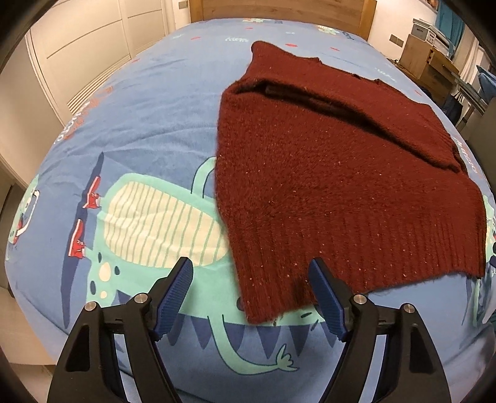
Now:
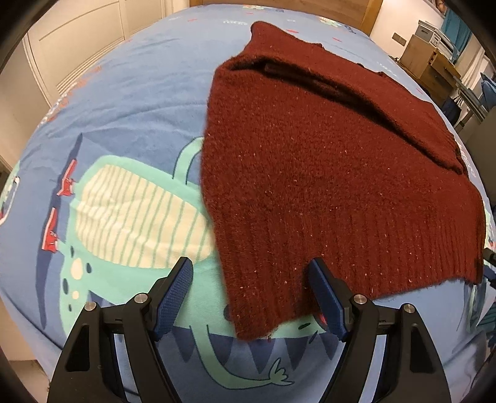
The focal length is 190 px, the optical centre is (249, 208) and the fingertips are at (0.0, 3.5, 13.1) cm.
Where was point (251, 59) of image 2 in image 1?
[252, 82]
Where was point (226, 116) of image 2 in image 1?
[234, 138]
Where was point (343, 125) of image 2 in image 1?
[337, 138]
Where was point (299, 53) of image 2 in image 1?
[297, 72]
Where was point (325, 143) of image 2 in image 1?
[320, 156]
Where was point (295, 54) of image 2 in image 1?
[293, 73]
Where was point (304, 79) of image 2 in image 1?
[301, 98]
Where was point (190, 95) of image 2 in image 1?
[201, 118]
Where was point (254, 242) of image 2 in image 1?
[260, 243]
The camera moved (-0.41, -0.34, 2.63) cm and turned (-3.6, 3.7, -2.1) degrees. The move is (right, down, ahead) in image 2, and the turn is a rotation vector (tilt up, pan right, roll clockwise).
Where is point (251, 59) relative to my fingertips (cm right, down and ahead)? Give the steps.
Match in image 1: (252, 82)
Lens distortion: too large to triangulate
Depth ~ 16.8 cm
Right of the camera ~ 0.2 cm
Down from the camera ~ -17.1 cm
Offset = (right, down, depth) - fingertips = (0.2, -17.1, 16.8) - (0.0, 3.5, 13.1) = (0.2, -20.6, 3.7) cm
Is that point where the fingertips would close? no
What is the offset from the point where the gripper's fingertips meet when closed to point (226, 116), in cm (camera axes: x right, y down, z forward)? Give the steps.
Match in image 1: (234, 138)
Lens distortion: small
Without the rotation = (234, 138) rotated by (3.6, -3.7, 2.1) degrees = (224, 123)
Parallax in y = 123 - 116 = 7 px, too small to triangulate
Depth ~ 15.0 cm
Right of the camera ~ -2.0 cm
Down from the camera ~ -8.0 cm
Offset = (right, down, depth) - fingertips = (-2.0, -8.0, 15.0) - (0.0, 3.5, 13.1) = (-2.0, -11.5, 1.9) cm
Is that point where the fingertips would close? no
